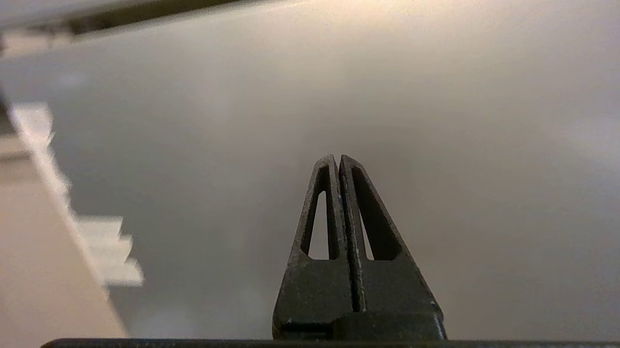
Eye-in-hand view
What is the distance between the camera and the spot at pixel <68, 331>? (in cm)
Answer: ~41.7 centimeters
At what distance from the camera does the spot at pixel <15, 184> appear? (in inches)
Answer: ~12.8 inches
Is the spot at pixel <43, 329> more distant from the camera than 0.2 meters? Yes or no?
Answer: yes
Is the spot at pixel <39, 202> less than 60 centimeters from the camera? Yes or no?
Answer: yes
